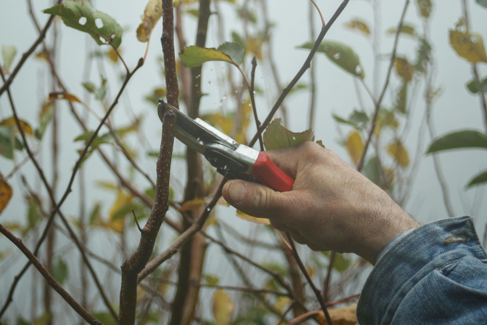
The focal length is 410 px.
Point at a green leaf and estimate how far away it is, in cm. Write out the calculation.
Location: (339, 56)
Endpoints: (307, 42), (364, 74)
Apparent size = sqrt((364 - 307)^2 + (74 - 42)^2) = 65 px
Actual size ≈ 5.8 cm
Depth = focal length * actual size / apparent size = 410 * 5.8 / 65 = 36.6 cm
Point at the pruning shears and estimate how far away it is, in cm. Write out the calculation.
Location: (227, 152)
Endpoints: (157, 111), (291, 190)
Apparent size = sqrt((291 - 157)^2 + (190 - 111)^2) = 156 px
Actual size ≈ 11.7 cm
Depth = focal length * actual size / apparent size = 410 * 11.7 / 156 = 30.8 cm
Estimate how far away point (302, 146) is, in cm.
33.8
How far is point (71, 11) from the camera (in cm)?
28.2
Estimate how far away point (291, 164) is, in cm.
34.3
